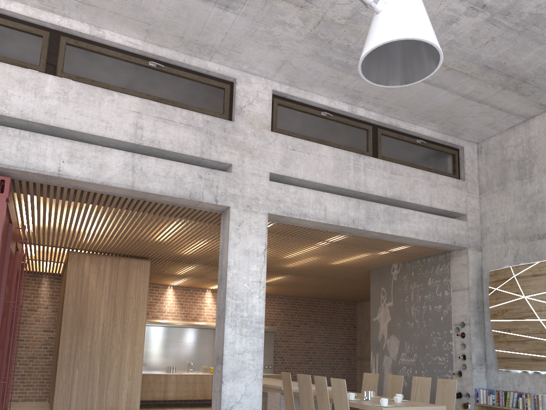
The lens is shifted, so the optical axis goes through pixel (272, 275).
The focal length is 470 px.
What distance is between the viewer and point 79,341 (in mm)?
8466

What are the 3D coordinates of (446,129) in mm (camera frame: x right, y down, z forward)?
(2816, -2367, 7585)

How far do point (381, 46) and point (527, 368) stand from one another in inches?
231

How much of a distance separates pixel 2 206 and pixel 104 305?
4.13 meters

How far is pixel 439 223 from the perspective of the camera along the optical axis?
7.40m

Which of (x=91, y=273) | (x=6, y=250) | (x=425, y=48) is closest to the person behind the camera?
(x=425, y=48)

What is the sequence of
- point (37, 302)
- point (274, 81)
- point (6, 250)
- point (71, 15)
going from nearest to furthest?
point (71, 15), point (6, 250), point (274, 81), point (37, 302)

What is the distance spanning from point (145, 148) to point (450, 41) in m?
3.80

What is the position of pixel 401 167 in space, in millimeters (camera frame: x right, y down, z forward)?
(1985, -1657, 7206)

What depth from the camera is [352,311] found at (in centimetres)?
1602

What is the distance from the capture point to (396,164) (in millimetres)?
7168

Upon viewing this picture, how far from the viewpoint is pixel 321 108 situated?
679 centimetres

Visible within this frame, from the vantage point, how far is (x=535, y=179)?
699cm

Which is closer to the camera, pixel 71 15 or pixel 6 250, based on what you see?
pixel 71 15

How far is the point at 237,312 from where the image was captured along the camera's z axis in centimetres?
570

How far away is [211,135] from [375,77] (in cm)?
352

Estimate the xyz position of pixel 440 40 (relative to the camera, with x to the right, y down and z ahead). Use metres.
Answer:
(1.96, -2.74, 5.46)

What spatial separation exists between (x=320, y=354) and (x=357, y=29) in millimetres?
11308

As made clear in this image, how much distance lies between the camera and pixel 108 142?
5.41m

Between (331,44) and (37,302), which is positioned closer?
(331,44)

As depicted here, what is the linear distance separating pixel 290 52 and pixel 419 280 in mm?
4652

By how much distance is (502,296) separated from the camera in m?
7.00

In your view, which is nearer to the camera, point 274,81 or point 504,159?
point 274,81
